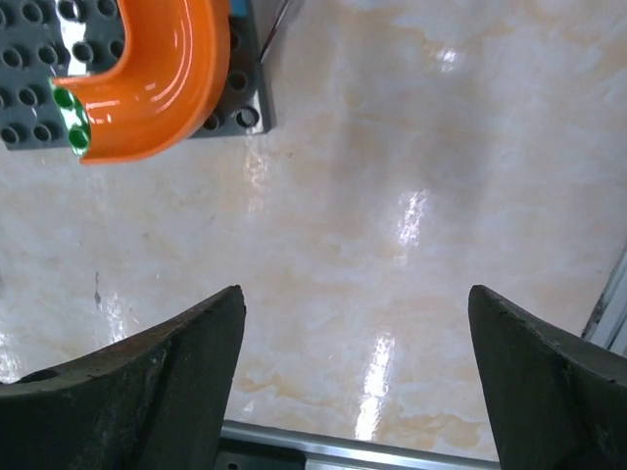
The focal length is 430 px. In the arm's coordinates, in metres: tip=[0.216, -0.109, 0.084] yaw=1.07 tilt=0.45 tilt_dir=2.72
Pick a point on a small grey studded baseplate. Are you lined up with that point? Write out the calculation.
Small grey studded baseplate: at (29, 39)
Going straight down, the gripper lands at: (363, 217)
Gap right in the picture ≈ -0.145 m
Gap up in the picture ≈ 0.082 m
Picture right, in the arm's axes = (cos(yaw), sin(yaw)) = (cos(1.07), sin(1.07)) = (0.480, 0.877)
Picture up, in the arm's axes = (-sin(yaw), cos(yaw)) = (-0.877, 0.480)
Move = gap right × picture right + gap up × picture up = -0.145 × (0.480, 0.877) + 0.082 × (-0.877, 0.480) = (-0.142, -0.088) m
Goal = tip + move = (0.216, -0.109) + (-0.142, -0.088) = (0.074, -0.197) m
Distance to move = √((-0.142)² + (-0.088)²) = 0.167 m
Lined up (within 0.02 m)? 0.167 ≥ 0.02, so no
